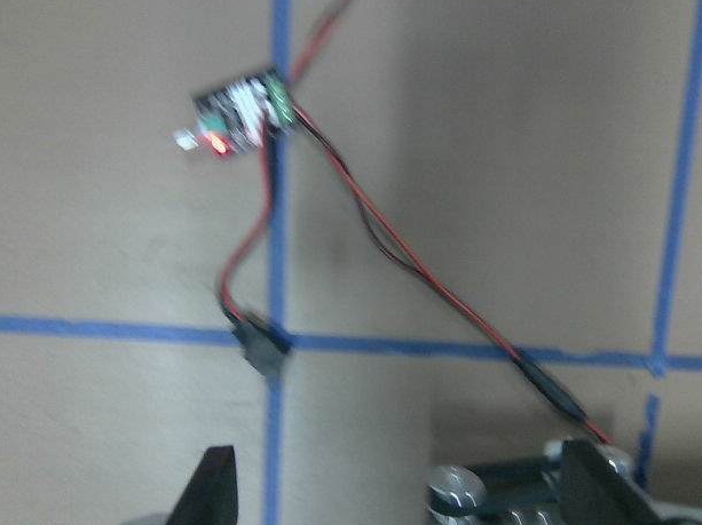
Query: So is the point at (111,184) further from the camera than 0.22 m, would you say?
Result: yes
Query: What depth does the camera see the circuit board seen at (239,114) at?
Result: Maybe 0.294 m.
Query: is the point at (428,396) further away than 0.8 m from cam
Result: no
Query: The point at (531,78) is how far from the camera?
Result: Estimated at 0.308 m.
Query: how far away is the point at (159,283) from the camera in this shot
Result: I'd say 0.313 m.
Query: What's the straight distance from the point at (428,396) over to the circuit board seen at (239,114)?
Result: Around 0.202 m, point to point.
